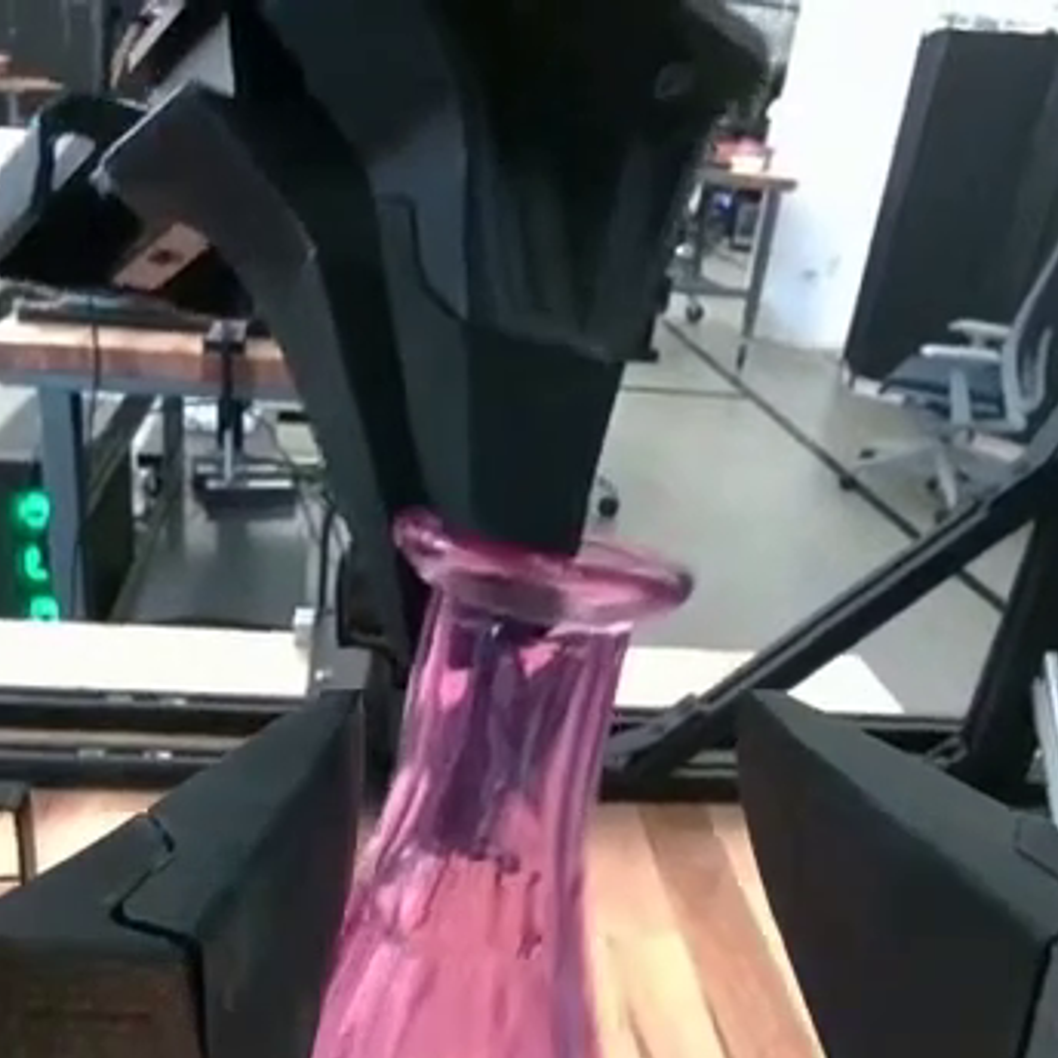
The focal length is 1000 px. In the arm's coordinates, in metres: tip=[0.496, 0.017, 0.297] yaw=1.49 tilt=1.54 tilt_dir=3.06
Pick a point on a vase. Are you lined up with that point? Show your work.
Vase: at (456, 1025)
Going straight down, the gripper lands at: (565, 735)
Gap right in the picture ≈ -0.010 m
Gap up in the picture ≈ -0.013 m
Picture right, in the arm's axes = (cos(yaw), sin(yaw)) = (cos(1.49), sin(1.49)) = (0.081, 0.997)
Picture up, in the arm's axes = (-sin(yaw), cos(yaw)) = (-0.997, 0.081)
Move = gap right × picture right + gap up × picture up = -0.010 × (0.081, 0.997) + (-0.013) × (-0.997, 0.081) = (0.012, -0.011) m
Target = tip + move = (0.496, 0.017) + (0.012, -0.011) = (0.508, 0.006) m
Length of the move = √(0.012² + (-0.011)²) = 0.016 m
Lined up (within 0.02 m)? 0.016 < 0.02, so yes
